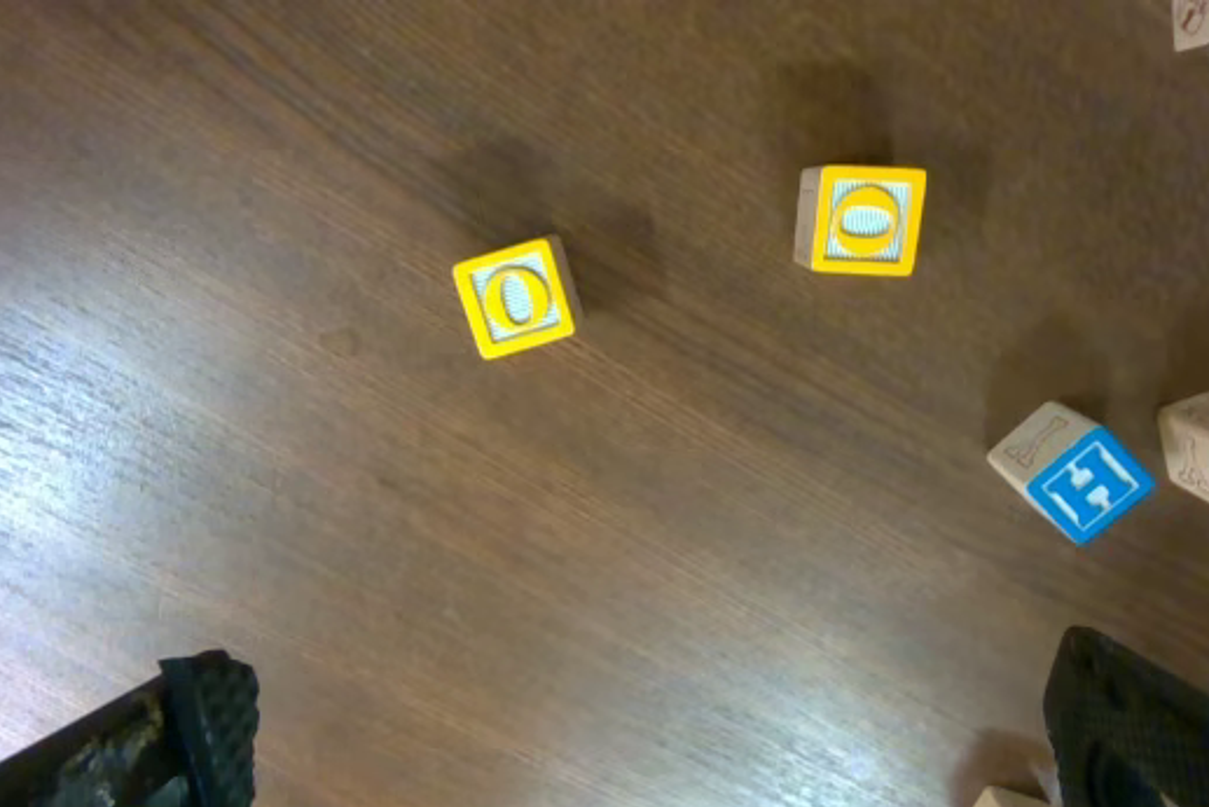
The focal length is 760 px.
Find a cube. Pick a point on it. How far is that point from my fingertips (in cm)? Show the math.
Where the fingertips would meet: at (619, 691), depth: about 9.5 cm
Cube: at (1072, 468), depth: about 23.9 cm
Forward = object depth - fingertip depth = 23.9 - 9.5 = 14.4 cm
Right of the fingertips: about 14.2 cm
Down from the fingertips: about -1.9 cm
Distance = sqrt(forward^2 + right^2 + down^2) = sqrt(14.4^2 + 14.2^2 + (-1.9)^2) = 20.3 cm
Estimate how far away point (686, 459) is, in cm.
27.5
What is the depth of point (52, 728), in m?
0.318
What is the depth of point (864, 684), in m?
0.298
